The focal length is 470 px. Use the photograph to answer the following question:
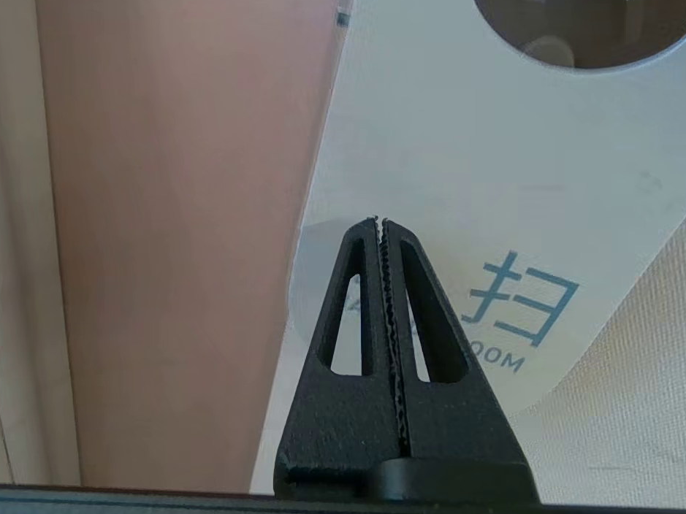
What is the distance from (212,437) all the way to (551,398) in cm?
38.3

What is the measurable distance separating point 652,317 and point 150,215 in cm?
36.8

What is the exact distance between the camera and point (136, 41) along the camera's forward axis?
343 millimetres

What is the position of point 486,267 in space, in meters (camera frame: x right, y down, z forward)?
(0.042, 0.003, 0.142)

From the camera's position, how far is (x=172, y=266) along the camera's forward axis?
1.359 ft

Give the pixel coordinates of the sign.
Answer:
(484, 177)

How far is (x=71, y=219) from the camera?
0.47 metres

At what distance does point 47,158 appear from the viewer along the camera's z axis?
45.0 cm

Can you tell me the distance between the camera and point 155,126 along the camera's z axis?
0.36 metres

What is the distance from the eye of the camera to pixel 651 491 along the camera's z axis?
0.19 m

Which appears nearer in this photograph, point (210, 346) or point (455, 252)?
point (455, 252)

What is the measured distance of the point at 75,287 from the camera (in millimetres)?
510

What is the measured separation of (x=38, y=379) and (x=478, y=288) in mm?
563

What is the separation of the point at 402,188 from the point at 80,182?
40.7 cm

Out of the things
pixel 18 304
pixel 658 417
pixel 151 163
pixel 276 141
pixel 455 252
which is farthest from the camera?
pixel 18 304

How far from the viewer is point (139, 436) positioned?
0.56 meters

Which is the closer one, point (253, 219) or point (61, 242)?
point (253, 219)

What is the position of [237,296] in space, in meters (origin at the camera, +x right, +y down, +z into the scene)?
(-0.088, 0.033, 0.390)
